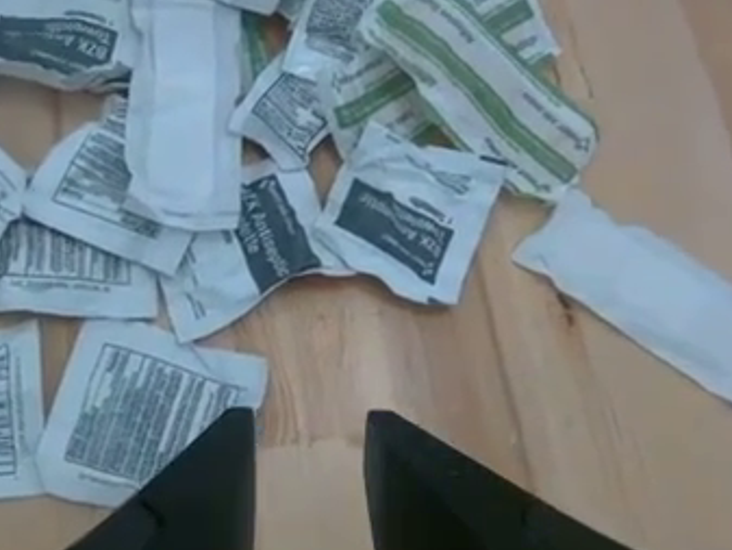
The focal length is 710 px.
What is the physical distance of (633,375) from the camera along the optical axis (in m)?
0.22

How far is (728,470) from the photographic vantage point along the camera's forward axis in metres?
0.22

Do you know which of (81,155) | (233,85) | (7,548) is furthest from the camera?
(233,85)

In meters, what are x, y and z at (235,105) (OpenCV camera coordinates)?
(-0.040, -0.051, 0.211)

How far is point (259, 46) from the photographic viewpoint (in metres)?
0.22

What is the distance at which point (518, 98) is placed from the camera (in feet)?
0.78

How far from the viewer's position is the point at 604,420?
8.48 inches

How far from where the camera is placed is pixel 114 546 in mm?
60

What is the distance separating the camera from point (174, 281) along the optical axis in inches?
7.58

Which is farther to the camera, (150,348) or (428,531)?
(150,348)

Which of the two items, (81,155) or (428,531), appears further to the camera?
(81,155)

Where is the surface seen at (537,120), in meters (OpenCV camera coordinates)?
(0.052, -0.048, 0.237)

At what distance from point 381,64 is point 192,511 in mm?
181

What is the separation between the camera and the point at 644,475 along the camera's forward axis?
0.699ft

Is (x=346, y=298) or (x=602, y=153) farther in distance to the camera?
(x=602, y=153)

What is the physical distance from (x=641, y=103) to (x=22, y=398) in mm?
217

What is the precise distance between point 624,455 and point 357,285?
0.09 m

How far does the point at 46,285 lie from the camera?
18.3cm

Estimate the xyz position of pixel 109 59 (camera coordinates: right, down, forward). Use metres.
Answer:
(-0.076, -0.064, 0.203)

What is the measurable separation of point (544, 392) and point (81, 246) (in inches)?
5.46

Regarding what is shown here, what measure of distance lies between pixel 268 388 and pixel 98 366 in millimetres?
47

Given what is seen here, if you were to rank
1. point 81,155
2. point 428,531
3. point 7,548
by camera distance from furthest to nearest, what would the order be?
point 81,155 > point 7,548 > point 428,531

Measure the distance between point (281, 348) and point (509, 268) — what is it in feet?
0.24
